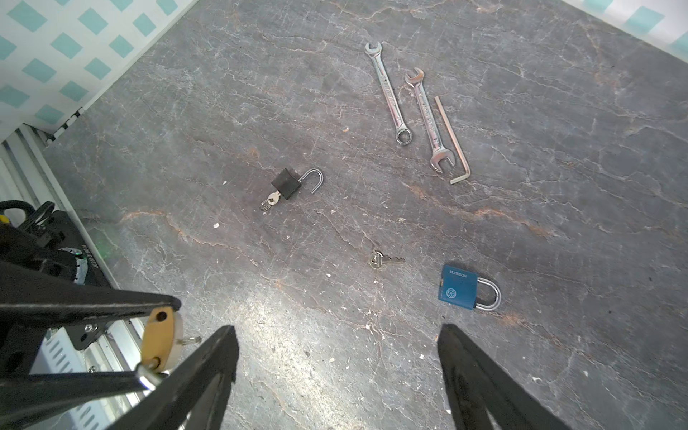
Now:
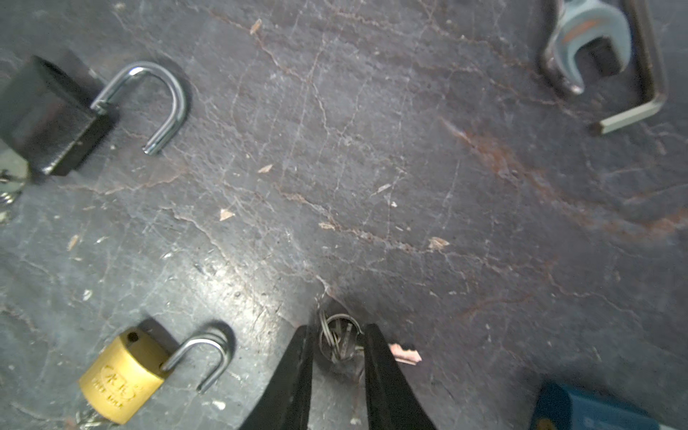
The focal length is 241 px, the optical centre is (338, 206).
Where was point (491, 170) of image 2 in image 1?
[417, 196]
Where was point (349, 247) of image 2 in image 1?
[372, 221]
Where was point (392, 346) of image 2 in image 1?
[388, 254]
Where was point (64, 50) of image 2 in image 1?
[288, 165]
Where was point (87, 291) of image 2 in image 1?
[288, 236]
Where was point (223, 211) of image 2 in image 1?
[332, 210]
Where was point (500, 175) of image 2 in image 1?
[420, 198]
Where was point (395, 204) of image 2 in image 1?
[387, 207]
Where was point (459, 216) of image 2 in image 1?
[408, 210]
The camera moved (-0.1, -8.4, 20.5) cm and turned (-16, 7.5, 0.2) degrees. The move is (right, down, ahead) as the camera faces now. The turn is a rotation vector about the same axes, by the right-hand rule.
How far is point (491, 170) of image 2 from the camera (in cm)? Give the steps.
In image 1: (417, 196)
Lens distortion: small
With the camera's turn undone = (417, 196) rotated by (16, -7.5, -0.2) degrees = (386, 127)
Disparity in x = 386 - 491 = -105 px
Pixels from centre = 386 - 338 = 48 px
Depth = (focal length × move right - pixels from centre × move ahead) / disparity = (241 × (-0.1) - 48 × 20.5) / (-105) = (-24.1 - 984) / (-105) = -1008.1 / (-105) = 9.6 cm
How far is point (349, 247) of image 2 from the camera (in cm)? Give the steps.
In image 1: (372, 221)
Lens distortion: small
With the camera's turn undone = (372, 221) rotated by (16, -7.5, -0.2) degrees = (340, 153)
Disparity in y = 153 - 247 = -94 px
Pixels from centre = 153 - 206 = -53 px
Depth = (focal length × move down - pixels from centre × move ahead) / disparity = (241 × (-8.4) - (-53) × 20.5) / (-94) = (-2024.4 - (-1086.5)) / (-94) = -937.9 / (-94) = 10.0 cm
